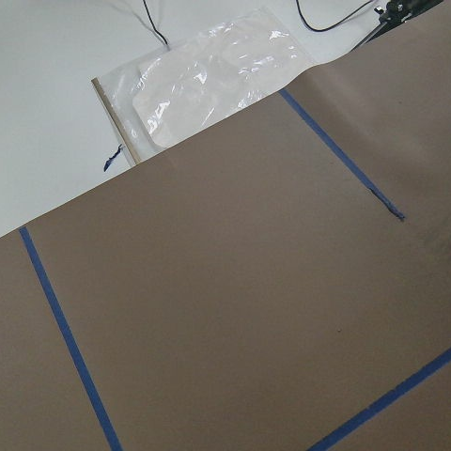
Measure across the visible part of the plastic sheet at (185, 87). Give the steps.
Actual span ≈ 36.0 cm
Opposite edges: (119, 119), (291, 36)
Span in the image = √((291 − 119)² + (119 − 36)²) = 191 px
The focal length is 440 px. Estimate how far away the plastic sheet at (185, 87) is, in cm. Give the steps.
Distance = focal length × actual span ÷ span in the image = 440 × 36.0 ÷ 191 = 82.9 cm
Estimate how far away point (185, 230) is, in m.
0.543
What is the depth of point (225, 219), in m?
0.545
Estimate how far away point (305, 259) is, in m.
0.513
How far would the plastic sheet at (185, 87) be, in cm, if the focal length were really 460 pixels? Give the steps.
Distance = focal length × actual span ÷ span in the image = 460 × 36.0 ÷ 191 = 86.7 cm
